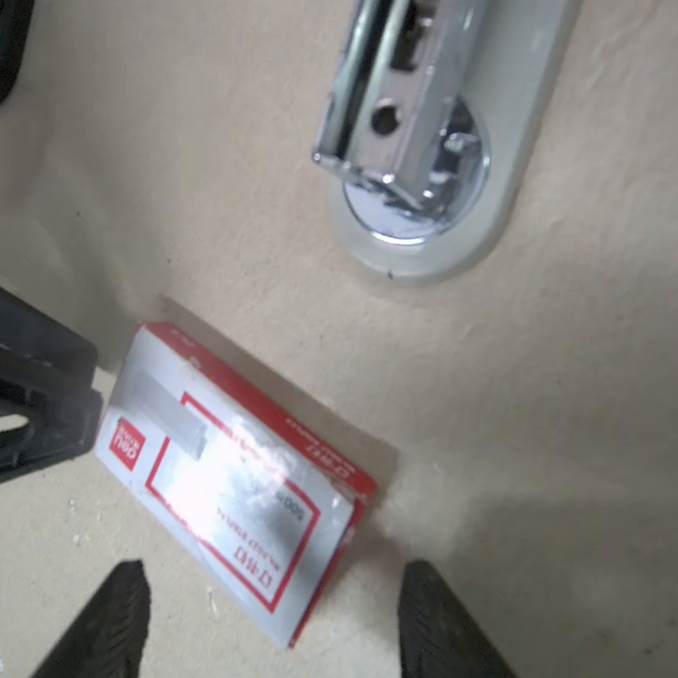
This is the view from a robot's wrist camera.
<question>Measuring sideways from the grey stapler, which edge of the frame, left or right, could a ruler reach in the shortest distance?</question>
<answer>right</answer>
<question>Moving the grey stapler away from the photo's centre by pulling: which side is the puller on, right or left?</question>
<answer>right</answer>
